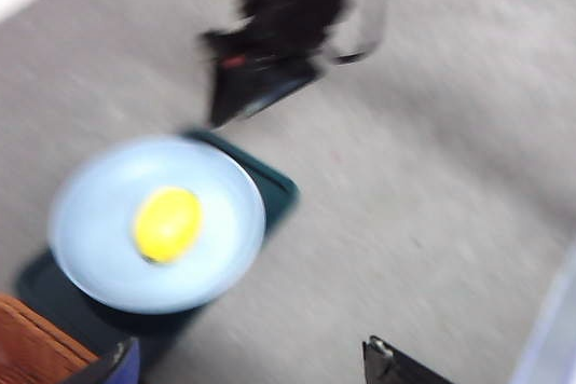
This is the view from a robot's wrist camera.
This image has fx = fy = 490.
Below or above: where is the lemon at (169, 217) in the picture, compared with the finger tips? The lemon at (169, 217) appears above the finger tips in the picture.
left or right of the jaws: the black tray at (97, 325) The black tray at (97, 325)? left.
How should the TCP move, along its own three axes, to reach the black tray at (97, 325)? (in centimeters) You'd move 14.2 centimeters left, 14.6 centimeters down and 28.3 centimeters forward.
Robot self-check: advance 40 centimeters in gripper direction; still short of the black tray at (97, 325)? No.
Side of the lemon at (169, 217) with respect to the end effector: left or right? Left, that's it.
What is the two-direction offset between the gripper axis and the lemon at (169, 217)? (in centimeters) The sideways and vertical offset from the gripper's axis to the lemon at (169, 217) is 7.5 centimeters left and 5.1 centimeters down.
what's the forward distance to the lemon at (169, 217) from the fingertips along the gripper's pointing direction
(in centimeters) Looks like 31.2 centimeters.
